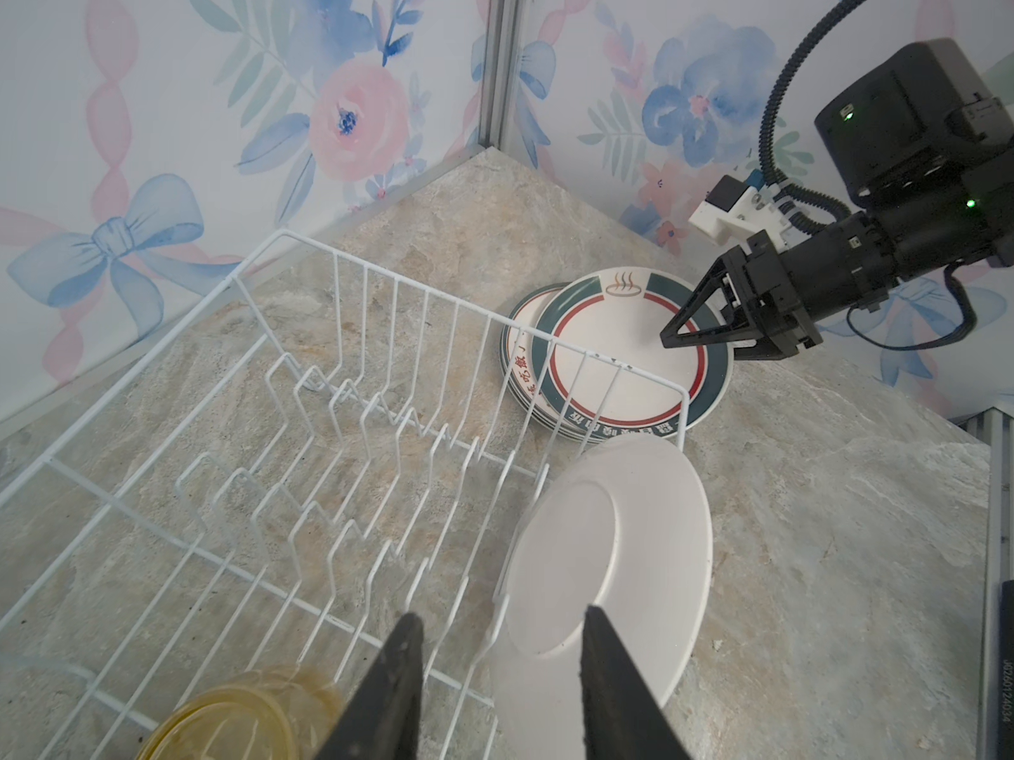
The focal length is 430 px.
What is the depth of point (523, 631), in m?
0.238
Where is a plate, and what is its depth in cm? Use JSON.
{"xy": [612, 311], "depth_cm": 44.8}
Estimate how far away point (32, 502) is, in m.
0.314
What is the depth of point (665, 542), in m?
0.202
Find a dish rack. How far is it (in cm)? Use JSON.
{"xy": [295, 483], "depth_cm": 34.6}
